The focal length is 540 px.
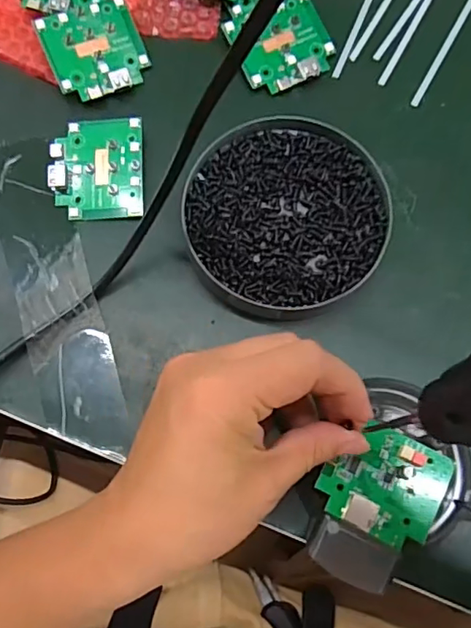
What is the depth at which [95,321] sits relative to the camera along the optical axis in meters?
0.302

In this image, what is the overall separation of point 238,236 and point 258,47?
0.134 m

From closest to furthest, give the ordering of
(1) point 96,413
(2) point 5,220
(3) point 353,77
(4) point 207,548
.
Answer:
(4) point 207,548, (1) point 96,413, (2) point 5,220, (3) point 353,77

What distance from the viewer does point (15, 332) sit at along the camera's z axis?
29.7cm

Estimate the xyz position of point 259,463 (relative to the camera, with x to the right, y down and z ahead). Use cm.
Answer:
(1.0, 6.4, 22.5)

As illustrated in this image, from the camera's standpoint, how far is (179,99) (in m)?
0.348

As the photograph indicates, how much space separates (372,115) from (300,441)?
21.7 cm

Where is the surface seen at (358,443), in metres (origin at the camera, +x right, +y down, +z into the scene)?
(0.057, 0.061, 0.254)

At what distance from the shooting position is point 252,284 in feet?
0.978

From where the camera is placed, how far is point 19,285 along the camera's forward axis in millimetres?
306

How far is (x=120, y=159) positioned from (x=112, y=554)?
221mm

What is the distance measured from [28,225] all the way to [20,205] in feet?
0.047

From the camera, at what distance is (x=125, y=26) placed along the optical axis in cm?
35.0

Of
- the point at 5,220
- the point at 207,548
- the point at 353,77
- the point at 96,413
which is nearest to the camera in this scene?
the point at 207,548

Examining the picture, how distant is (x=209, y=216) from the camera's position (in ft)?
1.007

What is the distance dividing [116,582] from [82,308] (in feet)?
0.484

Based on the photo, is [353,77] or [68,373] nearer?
[68,373]

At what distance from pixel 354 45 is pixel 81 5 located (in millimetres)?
172

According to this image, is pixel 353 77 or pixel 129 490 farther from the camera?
pixel 353 77

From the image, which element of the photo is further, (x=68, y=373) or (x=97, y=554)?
(x=68, y=373)

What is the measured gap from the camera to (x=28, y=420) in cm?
28.8

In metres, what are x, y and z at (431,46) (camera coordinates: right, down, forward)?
(0.122, -0.167, 0.372)

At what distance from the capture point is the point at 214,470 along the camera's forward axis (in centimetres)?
21.3
